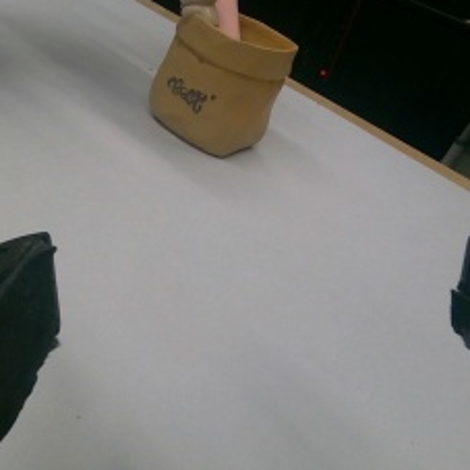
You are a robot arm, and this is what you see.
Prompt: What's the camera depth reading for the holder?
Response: It's about 10.7 in away.

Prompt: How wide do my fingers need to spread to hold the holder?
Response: 3.0 in wide.

